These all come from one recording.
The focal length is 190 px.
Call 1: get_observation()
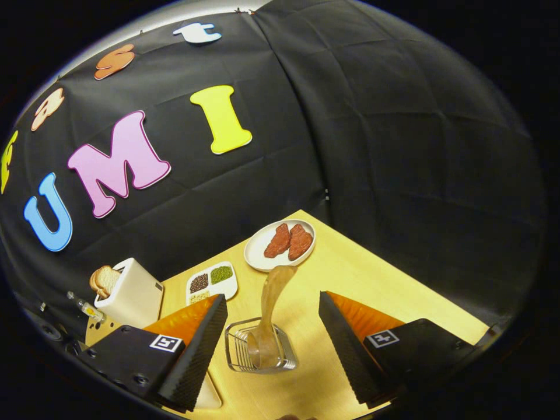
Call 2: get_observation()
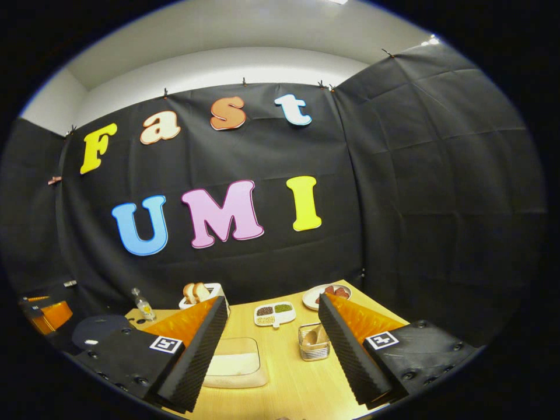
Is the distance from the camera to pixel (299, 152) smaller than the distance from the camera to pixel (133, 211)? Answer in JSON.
{"estimate": false}

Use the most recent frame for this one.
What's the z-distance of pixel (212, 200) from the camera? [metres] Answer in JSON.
{"estimate_m": 0.828}

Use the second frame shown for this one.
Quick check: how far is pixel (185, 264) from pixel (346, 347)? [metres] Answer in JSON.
{"estimate_m": 0.883}

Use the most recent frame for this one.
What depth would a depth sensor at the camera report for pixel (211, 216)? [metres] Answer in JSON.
{"estimate_m": 0.823}

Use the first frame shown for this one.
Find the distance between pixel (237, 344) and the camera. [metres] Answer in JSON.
{"estimate_m": 0.209}

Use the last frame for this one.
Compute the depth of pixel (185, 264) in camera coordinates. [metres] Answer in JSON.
{"estimate_m": 0.780}

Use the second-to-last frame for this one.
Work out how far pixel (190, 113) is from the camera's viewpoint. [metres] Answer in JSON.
{"estimate_m": 0.531}

